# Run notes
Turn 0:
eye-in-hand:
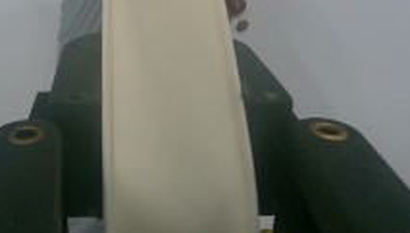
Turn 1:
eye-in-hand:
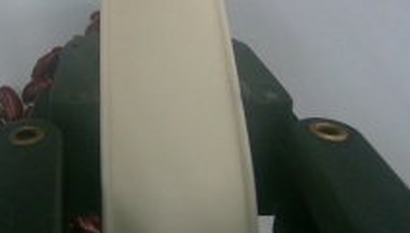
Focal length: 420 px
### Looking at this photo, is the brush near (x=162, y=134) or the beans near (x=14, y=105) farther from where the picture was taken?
beans

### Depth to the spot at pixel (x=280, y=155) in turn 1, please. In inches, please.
3.3

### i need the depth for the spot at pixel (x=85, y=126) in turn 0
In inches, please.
3.1

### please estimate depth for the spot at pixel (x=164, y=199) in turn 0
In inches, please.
2.8

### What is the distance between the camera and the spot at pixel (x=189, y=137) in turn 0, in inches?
3.0

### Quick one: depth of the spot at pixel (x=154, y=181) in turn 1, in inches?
2.8

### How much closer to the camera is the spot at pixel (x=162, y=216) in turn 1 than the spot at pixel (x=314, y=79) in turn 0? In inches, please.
4.1

